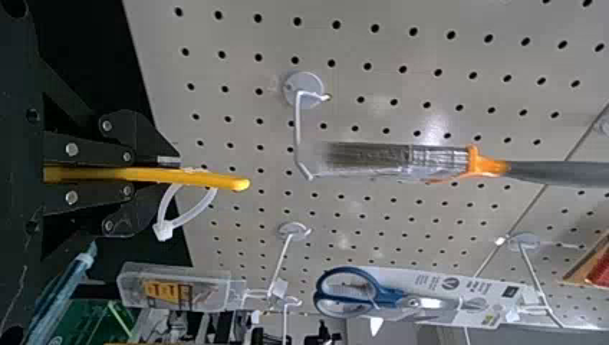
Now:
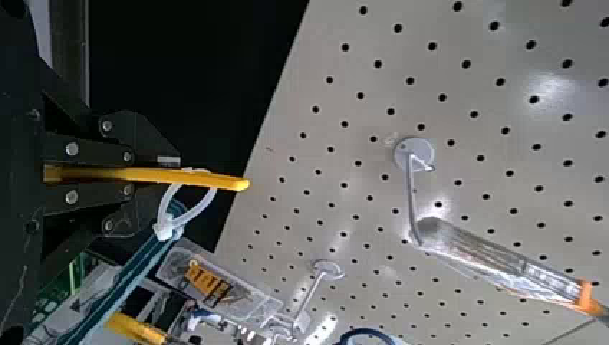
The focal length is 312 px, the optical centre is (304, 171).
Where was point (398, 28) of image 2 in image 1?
out of view
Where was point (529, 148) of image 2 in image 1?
[407, 35]
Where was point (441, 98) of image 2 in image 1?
[297, 22]
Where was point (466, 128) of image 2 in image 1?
[336, 42]
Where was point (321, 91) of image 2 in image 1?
[183, 66]
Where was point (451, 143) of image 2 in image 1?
[332, 63]
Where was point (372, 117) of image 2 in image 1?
[245, 70]
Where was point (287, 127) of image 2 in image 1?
[177, 114]
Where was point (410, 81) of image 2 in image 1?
[257, 18]
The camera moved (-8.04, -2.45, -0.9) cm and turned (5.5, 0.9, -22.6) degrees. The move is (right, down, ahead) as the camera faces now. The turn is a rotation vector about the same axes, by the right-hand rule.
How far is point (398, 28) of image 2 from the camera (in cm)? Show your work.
Match in image 1: out of view, so can't triangulate
Depth by eye ≈ 23.4 cm
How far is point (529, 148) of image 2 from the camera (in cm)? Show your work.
Match in image 1: (407, 35)
Lens distortion: small
Without the rotation = (407, 35) rotated by (-5.5, -0.9, 22.6) degrees = (436, 116)
Parallax in x = 436 - 529 = -93 px
Pixels from centre = 436 - 304 = 132 px
Depth = (focal length × move right - pixels from centre × move ahead) / parallax = (312 × (-8.04) - 132 × (-0.9)) / (-93) = (-2508.48 - (-118.8)) / (-93) = -2389.68 / (-93) = 25.7 cm
